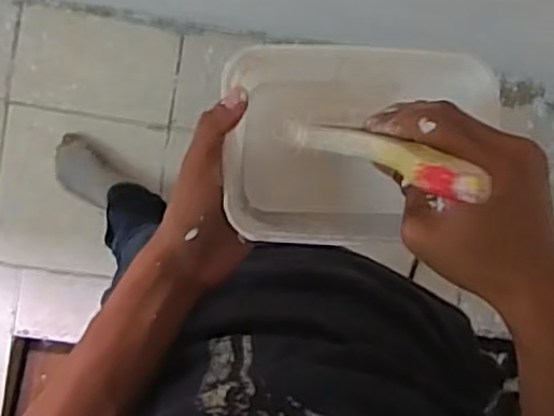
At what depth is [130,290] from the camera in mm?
443

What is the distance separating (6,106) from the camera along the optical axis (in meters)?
1.31

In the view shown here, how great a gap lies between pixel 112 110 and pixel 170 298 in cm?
95.7

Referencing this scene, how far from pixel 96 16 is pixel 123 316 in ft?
3.24

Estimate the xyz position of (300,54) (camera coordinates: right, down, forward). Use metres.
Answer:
(0.015, -0.099, 0.453)

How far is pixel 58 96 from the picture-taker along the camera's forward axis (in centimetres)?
132.4

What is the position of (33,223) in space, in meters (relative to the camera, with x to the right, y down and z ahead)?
(-0.461, 0.028, 1.360)

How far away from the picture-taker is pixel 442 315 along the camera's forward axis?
55.0 centimetres

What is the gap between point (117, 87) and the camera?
1.33 metres

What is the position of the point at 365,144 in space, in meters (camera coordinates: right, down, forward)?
(0.046, -0.033, 0.368)

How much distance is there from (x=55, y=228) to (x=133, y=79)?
325 millimetres

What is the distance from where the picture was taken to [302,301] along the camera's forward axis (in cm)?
53.9

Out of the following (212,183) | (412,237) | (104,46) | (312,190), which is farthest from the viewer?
(104,46)

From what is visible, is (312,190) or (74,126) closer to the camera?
(312,190)

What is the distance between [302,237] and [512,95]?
1024 mm

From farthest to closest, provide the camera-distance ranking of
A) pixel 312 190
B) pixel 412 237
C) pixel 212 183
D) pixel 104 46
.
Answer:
pixel 104 46
pixel 312 190
pixel 212 183
pixel 412 237

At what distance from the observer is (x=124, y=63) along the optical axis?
1320mm

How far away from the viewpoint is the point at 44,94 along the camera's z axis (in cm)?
131.7

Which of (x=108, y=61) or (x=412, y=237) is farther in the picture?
(x=108, y=61)

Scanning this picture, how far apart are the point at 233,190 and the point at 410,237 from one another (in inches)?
4.71

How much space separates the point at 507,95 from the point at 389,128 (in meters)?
1.05

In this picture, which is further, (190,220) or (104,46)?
(104,46)

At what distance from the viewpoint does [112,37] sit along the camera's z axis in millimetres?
1304
